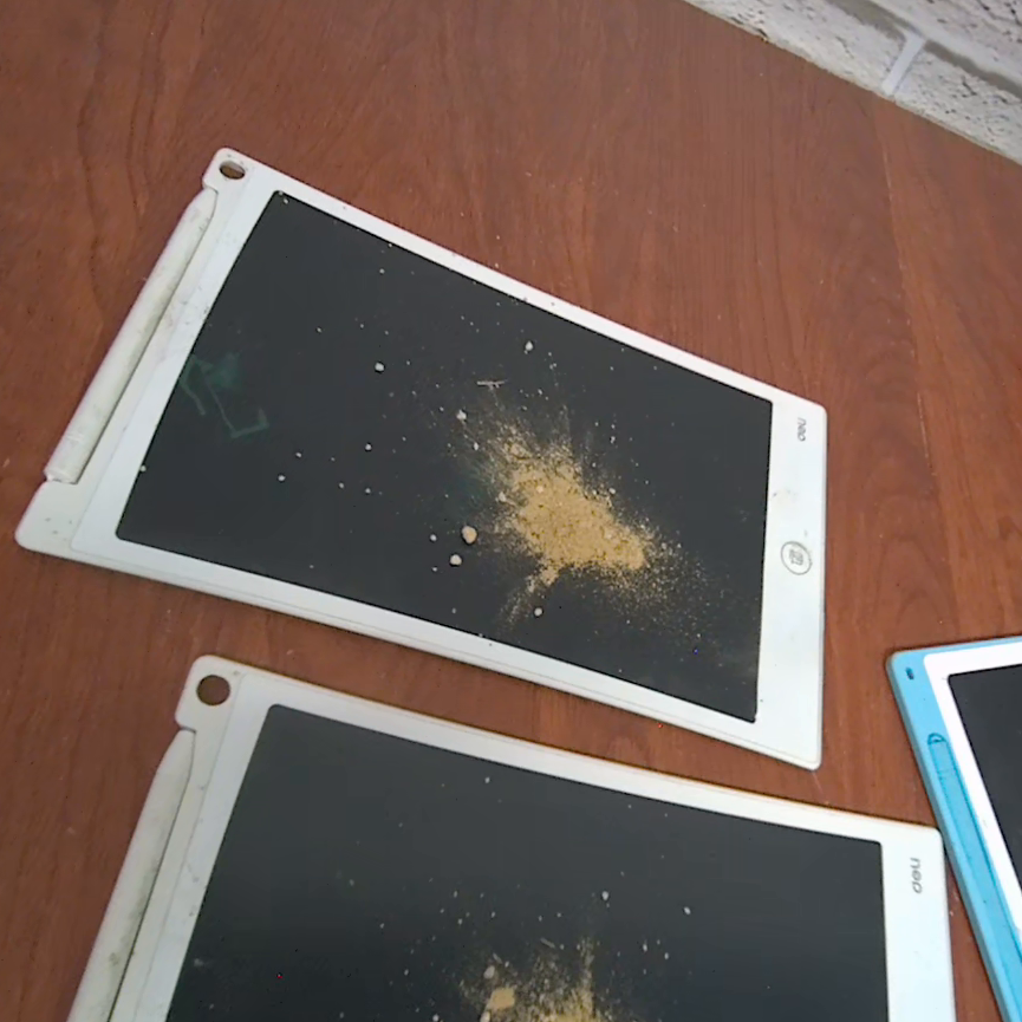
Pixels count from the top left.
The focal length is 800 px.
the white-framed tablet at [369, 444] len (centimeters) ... 25
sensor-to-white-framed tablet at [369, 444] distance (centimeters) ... 26
